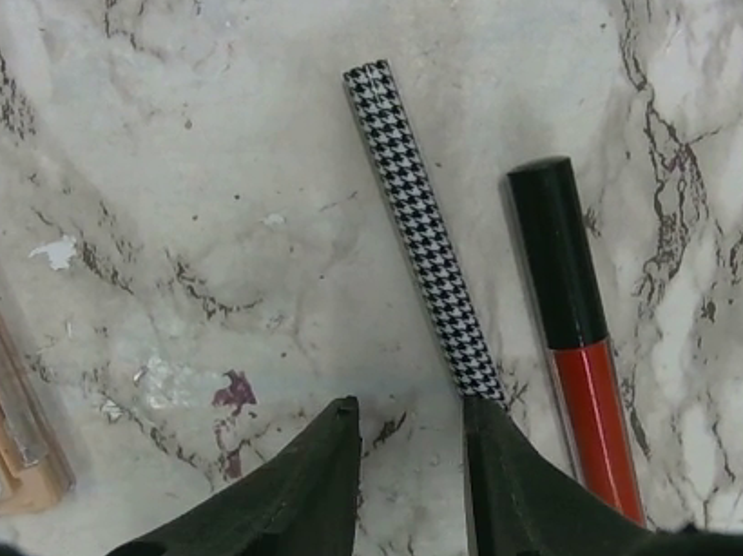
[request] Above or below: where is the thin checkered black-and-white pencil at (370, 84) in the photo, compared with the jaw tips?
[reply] Above.
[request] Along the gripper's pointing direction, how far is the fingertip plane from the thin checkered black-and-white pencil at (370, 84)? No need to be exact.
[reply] Approximately 0.04 meters.
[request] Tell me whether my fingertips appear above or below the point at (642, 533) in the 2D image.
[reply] Above.
